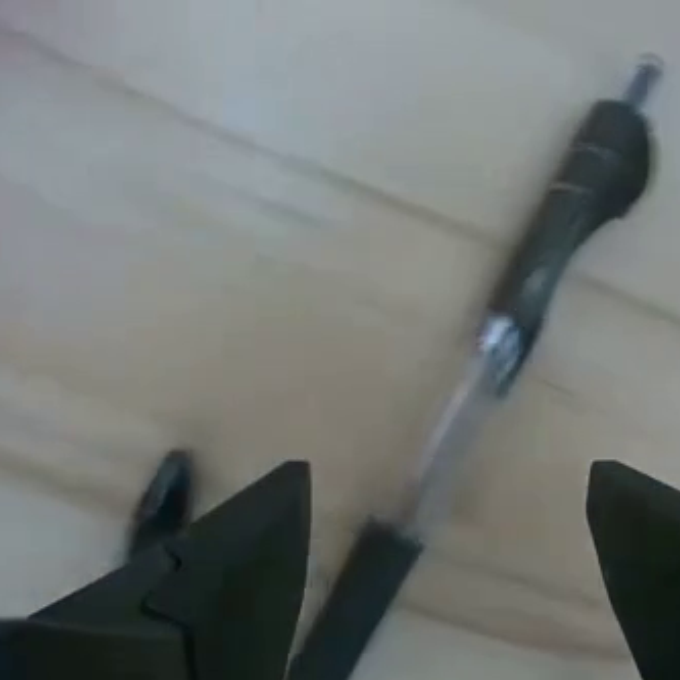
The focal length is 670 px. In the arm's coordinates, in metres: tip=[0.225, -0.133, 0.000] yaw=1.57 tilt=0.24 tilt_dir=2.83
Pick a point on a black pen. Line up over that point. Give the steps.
Black pen: at (499, 368)
Going straight down, the gripper lands at: (440, 457)
Offset right in the image ≈ 0.010 m
Offset up in the image ≈ 0.018 m
Image right, in the arm's axes = (cos(yaw), sin(yaw)) = (cos(1.57), sin(1.57)) = (0.001, 1.000)
Image up, in the arm's axes = (-sin(yaw), cos(yaw)) = (-1.000, 0.001)
Move = offset right × image right + offset up × image up = 0.010 × (0.001, 1.000) + 0.018 × (-1.000, 0.001) = (-0.018, 0.010) m
New position = tip + move = (0.225, -0.133) + (-0.018, 0.010) = (0.207, -0.123) m
Length of the move = √((-0.018)² + 0.010²) = 0.021 m
Lined up to begin with (within 0.02 m)? 0.021 ≥ 0.02, so no
